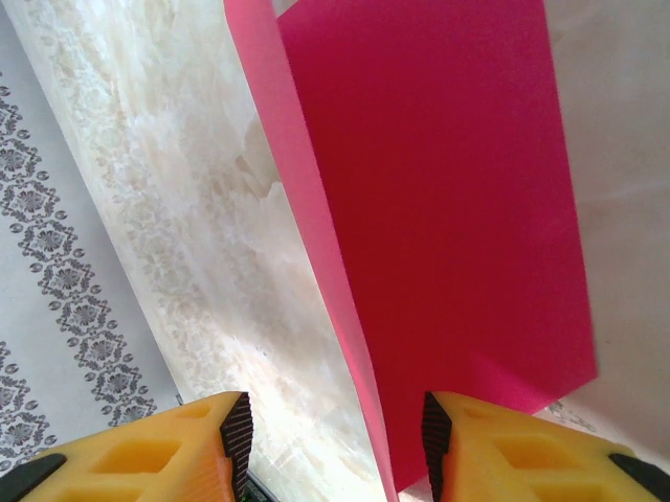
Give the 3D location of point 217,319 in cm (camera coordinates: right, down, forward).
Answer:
(-8.7, 4.7, 30.2)

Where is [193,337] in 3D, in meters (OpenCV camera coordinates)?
(-0.135, 0.078, 0.392)

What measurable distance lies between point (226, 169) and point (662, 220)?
16.4 centimetres

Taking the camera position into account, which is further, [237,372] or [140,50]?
[237,372]

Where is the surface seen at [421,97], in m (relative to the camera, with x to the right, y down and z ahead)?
(0.017, -0.031, 0.081)

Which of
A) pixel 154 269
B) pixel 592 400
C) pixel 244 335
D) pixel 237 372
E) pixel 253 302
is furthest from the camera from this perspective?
pixel 154 269

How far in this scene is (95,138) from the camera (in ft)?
1.29

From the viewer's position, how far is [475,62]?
75mm

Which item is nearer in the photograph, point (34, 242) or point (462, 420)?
point (462, 420)

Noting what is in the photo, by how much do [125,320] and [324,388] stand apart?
545 mm

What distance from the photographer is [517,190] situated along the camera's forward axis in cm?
8.0

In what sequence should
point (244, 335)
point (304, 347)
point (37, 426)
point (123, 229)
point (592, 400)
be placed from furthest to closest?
point (37, 426) > point (123, 229) > point (244, 335) > point (304, 347) > point (592, 400)

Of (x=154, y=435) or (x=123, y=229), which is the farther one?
(x=123, y=229)

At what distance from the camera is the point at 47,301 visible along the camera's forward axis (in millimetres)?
582

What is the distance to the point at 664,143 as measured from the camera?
0.06 metres

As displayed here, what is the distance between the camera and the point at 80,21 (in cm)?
28.3

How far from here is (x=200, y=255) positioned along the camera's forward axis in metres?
0.27

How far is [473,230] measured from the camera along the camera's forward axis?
3.39 inches

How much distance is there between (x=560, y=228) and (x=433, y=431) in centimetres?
4.8

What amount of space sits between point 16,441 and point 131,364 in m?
0.17

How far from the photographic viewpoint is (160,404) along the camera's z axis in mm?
667

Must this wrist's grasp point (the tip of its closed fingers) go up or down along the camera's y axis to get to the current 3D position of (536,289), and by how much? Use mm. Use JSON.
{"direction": "up", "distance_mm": 28}

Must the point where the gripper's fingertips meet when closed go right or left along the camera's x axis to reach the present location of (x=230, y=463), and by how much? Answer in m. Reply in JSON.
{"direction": "left", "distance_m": 0.021}

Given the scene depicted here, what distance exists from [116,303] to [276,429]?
0.45m

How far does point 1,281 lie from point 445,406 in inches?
26.42

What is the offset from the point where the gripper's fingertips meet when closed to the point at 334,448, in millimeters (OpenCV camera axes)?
(-1, 68, 125)

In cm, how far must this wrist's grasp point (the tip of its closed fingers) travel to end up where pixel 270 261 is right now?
10.7
